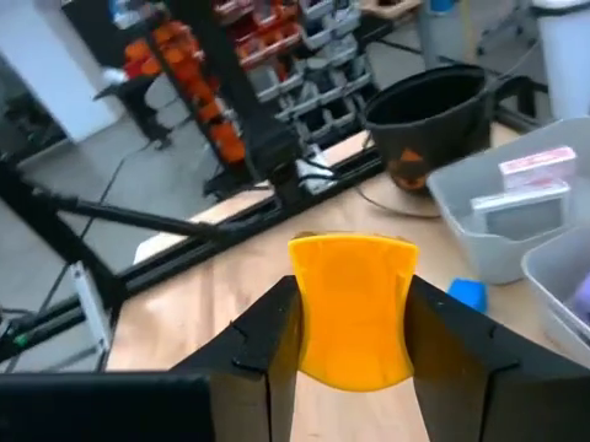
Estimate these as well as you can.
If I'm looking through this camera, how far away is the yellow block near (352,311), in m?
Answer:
Approx. 0.091 m.
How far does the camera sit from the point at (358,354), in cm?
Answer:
Approx. 9.2 cm.
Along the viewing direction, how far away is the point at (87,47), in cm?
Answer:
Approx. 406.5 cm.
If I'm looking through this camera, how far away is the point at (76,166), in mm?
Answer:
Approx. 5146 mm.
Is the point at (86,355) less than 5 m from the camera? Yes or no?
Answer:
Yes.
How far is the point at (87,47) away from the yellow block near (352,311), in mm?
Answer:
Approx. 4836 mm.
